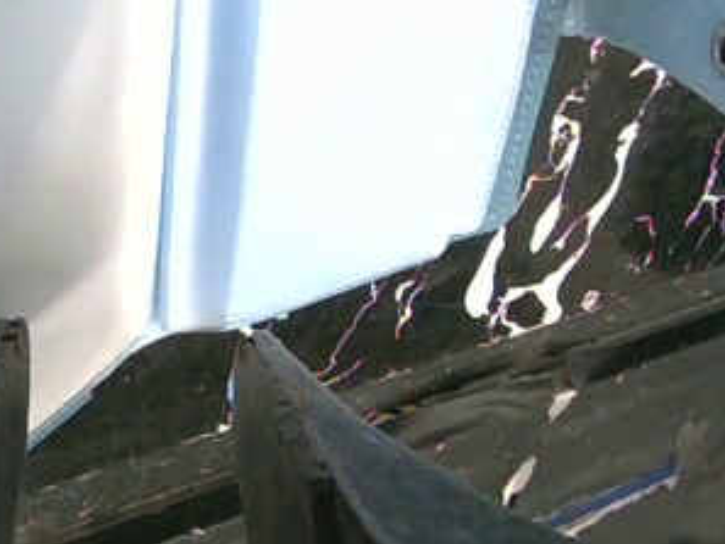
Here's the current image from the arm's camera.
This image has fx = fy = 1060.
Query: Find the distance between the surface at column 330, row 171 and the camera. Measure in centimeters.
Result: 18.2
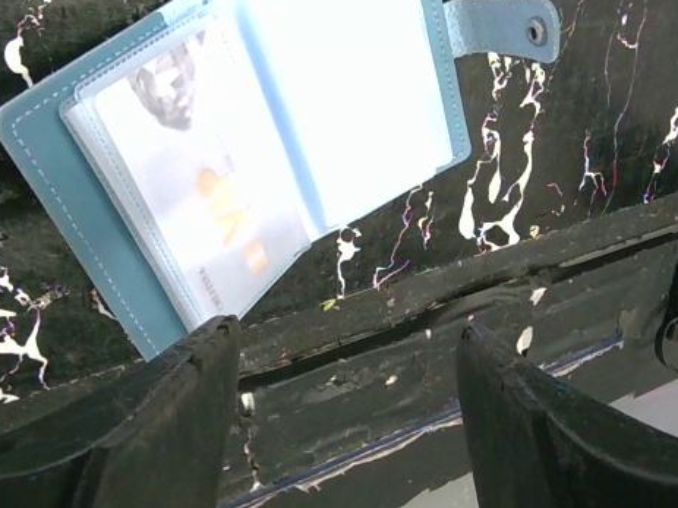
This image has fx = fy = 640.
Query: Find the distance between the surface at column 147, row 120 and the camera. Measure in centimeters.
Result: 17.5
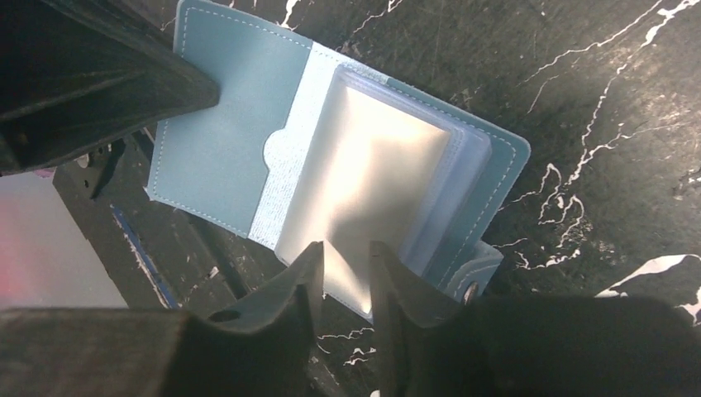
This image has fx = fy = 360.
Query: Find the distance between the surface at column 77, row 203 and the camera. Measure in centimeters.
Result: 30.2
